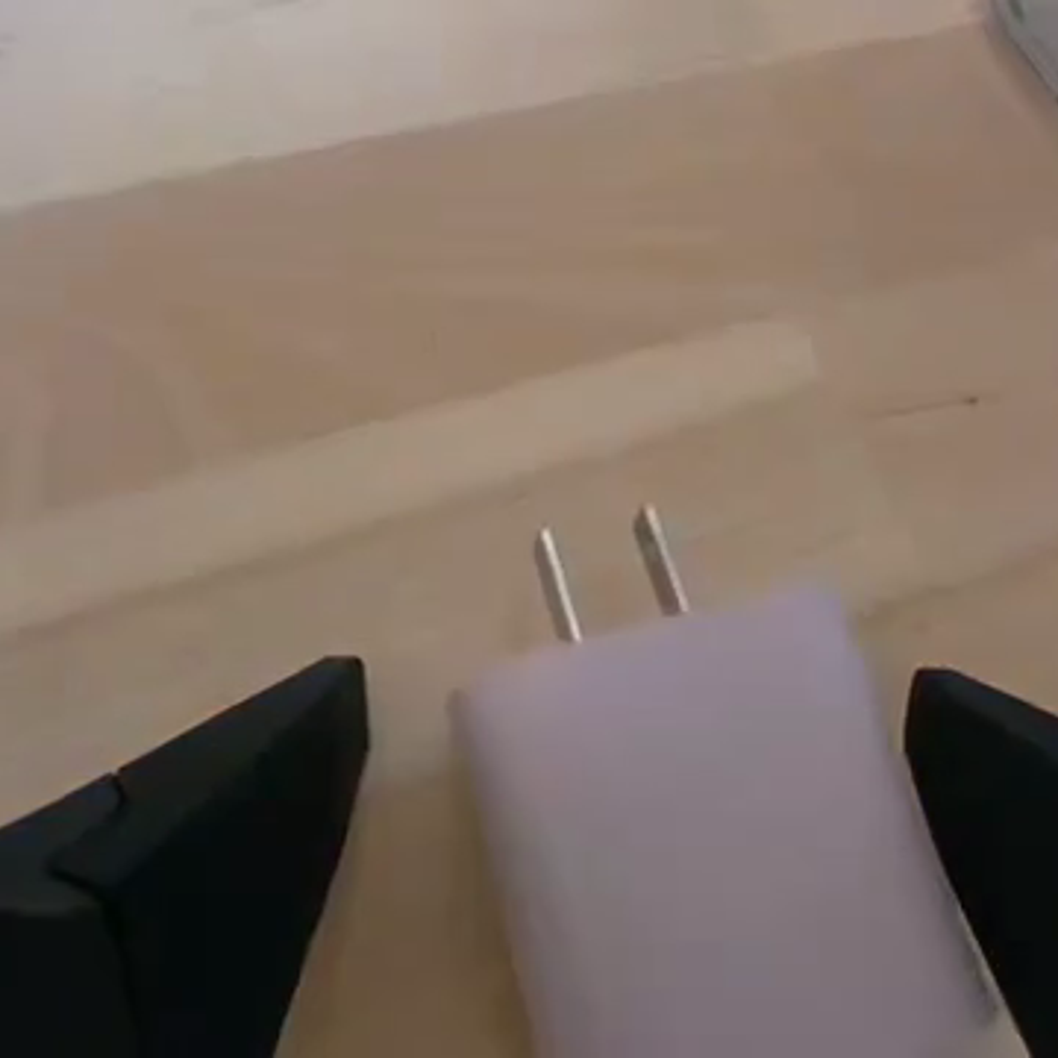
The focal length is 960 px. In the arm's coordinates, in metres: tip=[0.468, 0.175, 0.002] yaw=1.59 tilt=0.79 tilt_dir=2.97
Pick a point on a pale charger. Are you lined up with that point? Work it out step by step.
Pale charger: pixel (727, 809)
Spot straight below the gripper: (631, 704)
Offset right in the image ≈ 0.002 m
Offset up in the image ≈ -0.015 m
Image right, in the arm's axes = (cos(yaw), sin(yaw)) = (cos(1.59), sin(1.59)) = (-0.019, 1.000)
Image up, in the arm's axes = (-sin(yaw), cos(yaw)) = (-1.000, -0.019)
Move = offset right · image right + offset up · image up = 0.002 · (-0.019, 1.000) + (-0.015) · (-1.000, -0.019) = (0.015, 0.002) m
New position = tip + move = (0.468, 0.175) + (0.015, 0.002) = (0.483, 0.177) m
Distance to move = √(0.015² + 0.002²) = 0.015 m
Lined up (within 0.02 m)? 0.015 < 0.02, so yes
